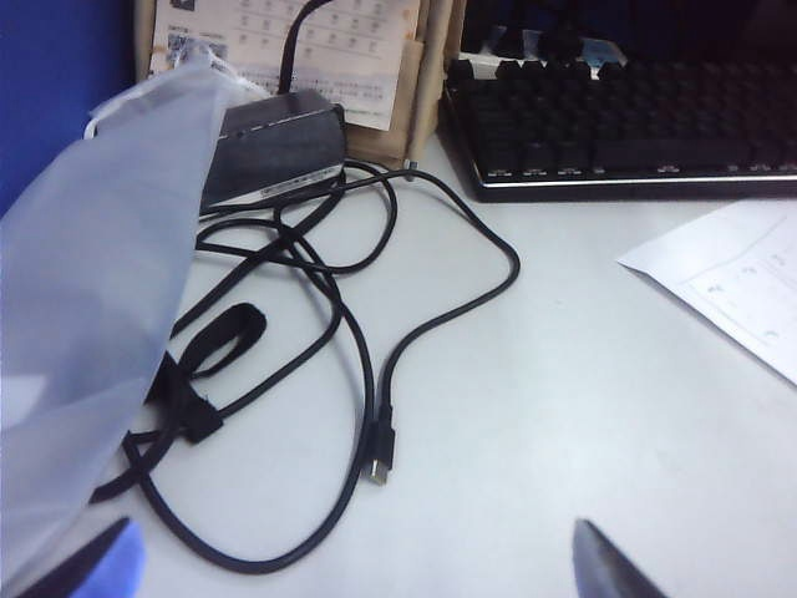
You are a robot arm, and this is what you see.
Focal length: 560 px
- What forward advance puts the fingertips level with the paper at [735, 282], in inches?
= 9.1
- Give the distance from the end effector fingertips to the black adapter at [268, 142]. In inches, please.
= 10.1
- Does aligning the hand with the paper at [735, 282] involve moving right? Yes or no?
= yes
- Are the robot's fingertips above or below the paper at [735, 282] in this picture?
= below
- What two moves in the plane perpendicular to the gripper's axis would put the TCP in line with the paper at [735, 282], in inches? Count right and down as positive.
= 7.7, 2.8
